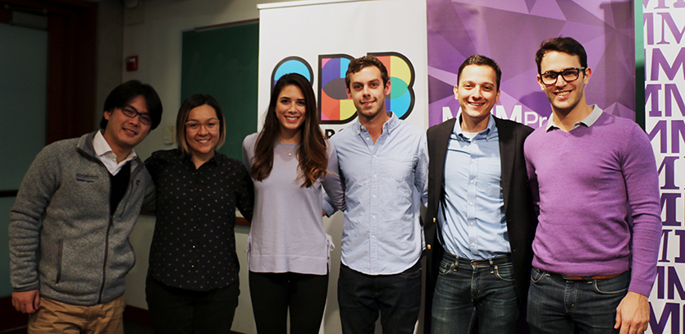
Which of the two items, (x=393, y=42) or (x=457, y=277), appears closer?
(x=457, y=277)

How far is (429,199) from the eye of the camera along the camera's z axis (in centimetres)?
188

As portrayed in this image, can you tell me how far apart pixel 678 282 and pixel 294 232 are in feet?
6.23

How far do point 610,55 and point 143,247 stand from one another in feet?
12.9

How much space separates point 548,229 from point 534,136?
0.42 m

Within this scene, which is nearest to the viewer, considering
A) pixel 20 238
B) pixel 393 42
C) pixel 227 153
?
pixel 20 238

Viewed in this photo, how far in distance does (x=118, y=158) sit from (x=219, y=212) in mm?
521

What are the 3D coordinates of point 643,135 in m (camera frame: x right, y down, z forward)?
(1.19, -0.12, 1.55)

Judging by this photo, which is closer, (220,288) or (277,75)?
(220,288)

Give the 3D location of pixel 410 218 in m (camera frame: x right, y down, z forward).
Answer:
(0.33, 0.25, 1.91)

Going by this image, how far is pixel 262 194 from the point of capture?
1.85 metres

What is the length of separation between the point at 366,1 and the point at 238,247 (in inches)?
86.0

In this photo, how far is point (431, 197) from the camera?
73.4 inches

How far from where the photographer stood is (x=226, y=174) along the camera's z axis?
6.10 feet

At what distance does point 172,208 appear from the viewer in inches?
68.4

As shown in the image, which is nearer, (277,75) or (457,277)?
(457,277)

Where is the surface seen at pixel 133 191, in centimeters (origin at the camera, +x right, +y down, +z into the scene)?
(-95, 11, 179)

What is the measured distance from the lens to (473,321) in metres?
1.80

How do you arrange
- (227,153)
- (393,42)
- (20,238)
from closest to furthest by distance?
(20,238), (393,42), (227,153)

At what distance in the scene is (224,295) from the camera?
1.77 meters

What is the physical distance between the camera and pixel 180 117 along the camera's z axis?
1825 mm

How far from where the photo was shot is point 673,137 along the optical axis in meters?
1.93

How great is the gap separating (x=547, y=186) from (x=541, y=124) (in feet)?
2.22
